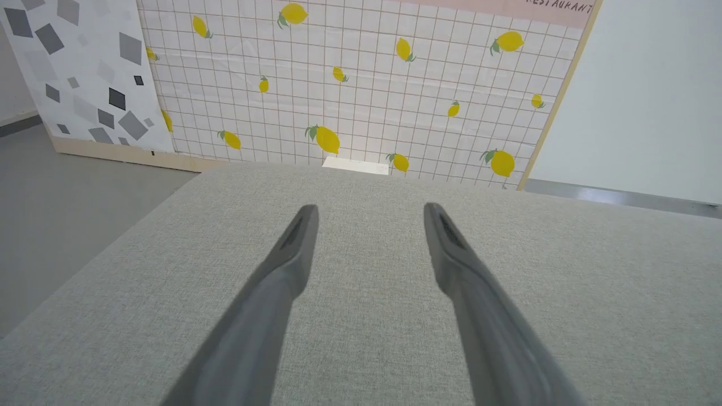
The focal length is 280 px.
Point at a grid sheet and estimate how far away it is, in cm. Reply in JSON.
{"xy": [384, 109], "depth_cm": 85.5}
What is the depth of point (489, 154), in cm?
89.4
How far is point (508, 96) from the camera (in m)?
0.798
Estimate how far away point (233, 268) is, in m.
0.256
